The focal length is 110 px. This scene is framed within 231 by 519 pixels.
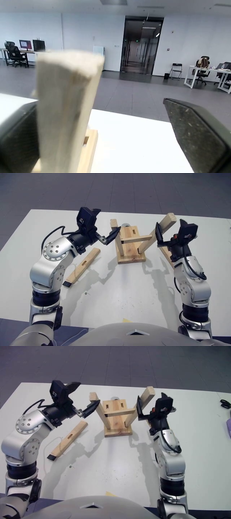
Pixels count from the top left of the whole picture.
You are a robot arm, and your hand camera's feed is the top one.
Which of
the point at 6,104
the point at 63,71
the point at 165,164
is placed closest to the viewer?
the point at 63,71

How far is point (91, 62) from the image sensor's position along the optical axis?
55mm

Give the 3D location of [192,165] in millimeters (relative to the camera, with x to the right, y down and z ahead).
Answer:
(44, 42, 62)

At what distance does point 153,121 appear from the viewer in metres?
0.413

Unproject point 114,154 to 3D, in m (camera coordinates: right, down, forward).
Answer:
(-0.002, 0.152, 0.272)

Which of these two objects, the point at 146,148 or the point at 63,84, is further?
the point at 146,148

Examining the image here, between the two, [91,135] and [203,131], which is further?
[91,135]

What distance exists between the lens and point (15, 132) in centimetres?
5.3

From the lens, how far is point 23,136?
5.7cm

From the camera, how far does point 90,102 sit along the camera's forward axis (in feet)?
0.220

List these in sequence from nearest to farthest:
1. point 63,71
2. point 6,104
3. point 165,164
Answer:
1. point 63,71
2. point 165,164
3. point 6,104

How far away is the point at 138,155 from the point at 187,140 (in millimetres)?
244

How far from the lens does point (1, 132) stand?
0.051m

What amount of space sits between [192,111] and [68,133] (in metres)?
0.071

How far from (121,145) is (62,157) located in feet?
0.835

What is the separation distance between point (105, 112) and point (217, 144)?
412mm

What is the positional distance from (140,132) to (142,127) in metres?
0.026

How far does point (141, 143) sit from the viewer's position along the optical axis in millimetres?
309

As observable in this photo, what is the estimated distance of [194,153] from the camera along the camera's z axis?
0.060m

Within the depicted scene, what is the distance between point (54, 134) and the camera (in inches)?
2.37

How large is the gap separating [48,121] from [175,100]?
84 mm

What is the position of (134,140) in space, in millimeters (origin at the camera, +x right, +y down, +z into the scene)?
(57, 140, 317)

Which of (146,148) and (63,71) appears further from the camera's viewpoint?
(146,148)
